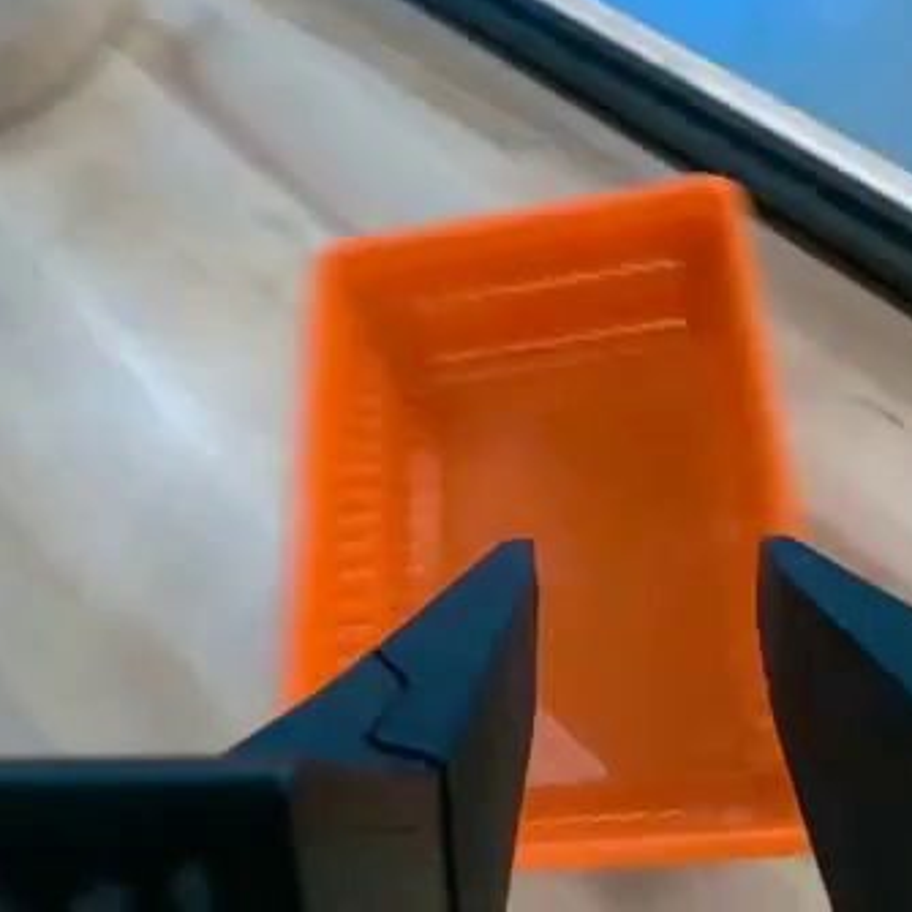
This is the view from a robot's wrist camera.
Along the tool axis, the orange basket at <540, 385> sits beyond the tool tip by 7.0 inches.
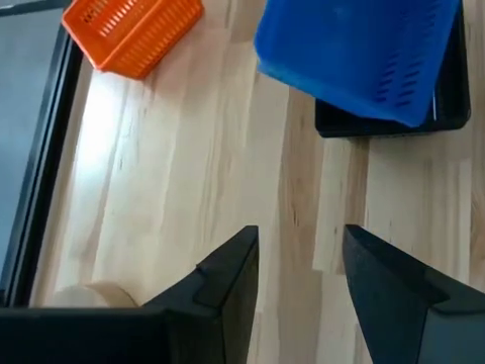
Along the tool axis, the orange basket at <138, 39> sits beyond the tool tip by 12.3 inches.
